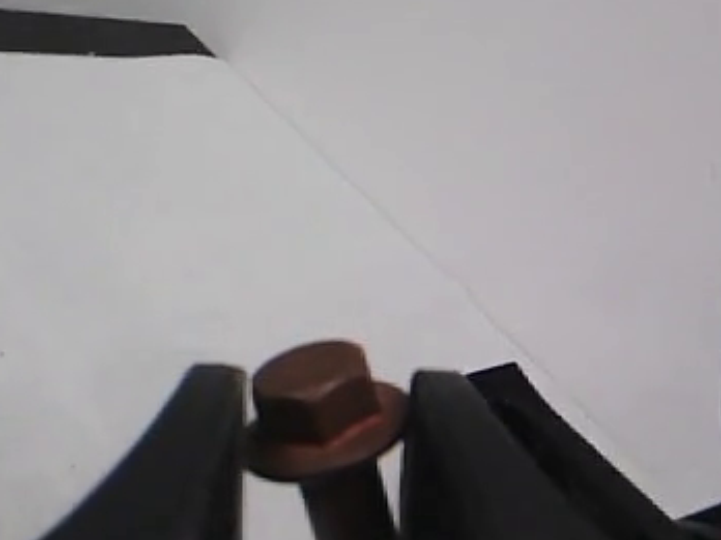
Pick the farther one: the spot at pixel (154, 489) or the spot at pixel (349, 110).
A) the spot at pixel (154, 489) B) the spot at pixel (349, 110)
B
What's the distance to the spot at pixel (270, 385) from the camera position?
A) 11.1 cm B) 16.5 cm
A
what depth is the spot at pixel (502, 131) at
A) 72.1 cm B) 156.6 cm
A
I need to know which is nearer the camera, the spot at pixel (338, 466) or the spot at pixel (510, 243).
A) the spot at pixel (338, 466) B) the spot at pixel (510, 243)
A
From the camera, how far is the spot at pixel (282, 112)?
A) 57.0 cm B) 28.1 cm C) 40.0 cm D) 81.3 cm
D
Now find how far the spot at pixel (338, 466) is from the spot at pixel (349, 110).
A) 38.6 cm B) 68.6 cm
B
